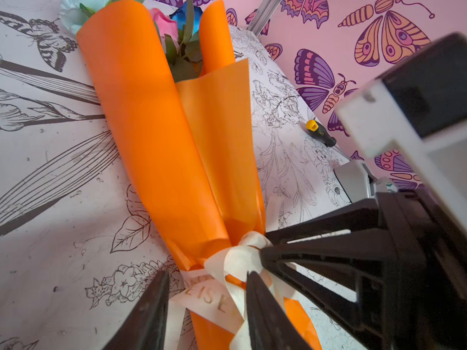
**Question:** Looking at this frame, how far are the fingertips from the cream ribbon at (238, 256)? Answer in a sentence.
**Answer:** Measured at the fingertips, my distance to the cream ribbon at (238, 256) is 5.5 cm.

